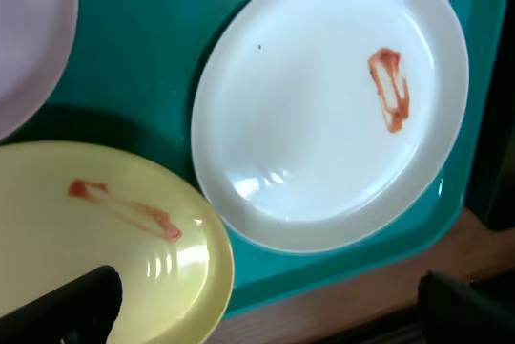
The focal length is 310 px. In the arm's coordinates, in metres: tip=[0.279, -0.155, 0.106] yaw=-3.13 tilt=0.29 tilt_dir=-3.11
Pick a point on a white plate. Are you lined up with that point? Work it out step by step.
White plate: pixel (313, 172)
Spot straight below the gripper: (216, 149)
Offset right in the picture ≈ 0.069 m
Offset up in the picture ≈ -0.026 m
Picture right, in the arm's axes = (cos(yaw), sin(yaw)) = (cos(-3.13), sin(-3.13)) = (-1.000, -0.012)
Picture up, in the arm's axes = (-sin(yaw), cos(yaw)) = (0.012, -1.000)
Move = offset right × picture right + offset up × picture up = 0.069 × (-1.000, -0.012) + (-0.026) × (0.012, -1.000) = (-0.069, 0.025) m
New position = tip + move = (0.279, -0.155) + (-0.069, 0.025) = (0.210, -0.130) m
Length of the move = √((-0.069)² + 0.025²) = 0.073 m
Lined up (within 0.02 m)? 0.073 ≥ 0.02, so no
